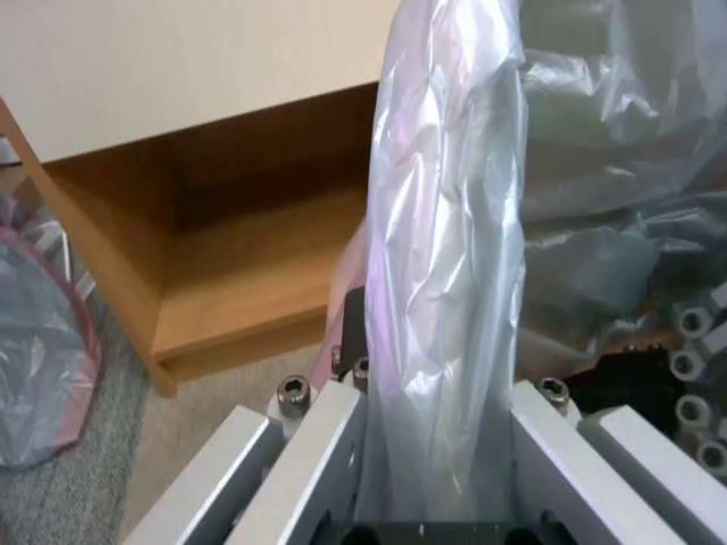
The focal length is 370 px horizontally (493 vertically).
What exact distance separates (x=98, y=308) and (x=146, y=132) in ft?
1.395

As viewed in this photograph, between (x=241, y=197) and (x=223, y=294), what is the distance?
0.606 feet

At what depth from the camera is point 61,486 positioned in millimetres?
464

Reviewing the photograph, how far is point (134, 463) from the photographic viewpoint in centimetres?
47.1

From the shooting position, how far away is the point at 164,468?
0.462 metres

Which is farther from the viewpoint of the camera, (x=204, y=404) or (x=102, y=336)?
(x=102, y=336)

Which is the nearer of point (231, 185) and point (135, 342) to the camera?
point (135, 342)

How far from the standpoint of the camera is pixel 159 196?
1.890ft

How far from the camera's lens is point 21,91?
29.2cm

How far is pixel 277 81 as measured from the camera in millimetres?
334

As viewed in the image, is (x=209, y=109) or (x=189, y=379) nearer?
(x=209, y=109)

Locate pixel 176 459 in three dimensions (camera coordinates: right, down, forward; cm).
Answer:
(-23.8, 17.8, 46.9)

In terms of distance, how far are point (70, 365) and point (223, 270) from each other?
9.06 inches

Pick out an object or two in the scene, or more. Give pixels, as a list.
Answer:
- garbage bag [447, 227]

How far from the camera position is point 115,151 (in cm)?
45.8

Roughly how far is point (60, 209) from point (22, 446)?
27.8 centimetres

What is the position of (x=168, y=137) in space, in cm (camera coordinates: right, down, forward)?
(-33.6, -17.5, 63.4)

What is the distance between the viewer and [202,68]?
1.027 ft
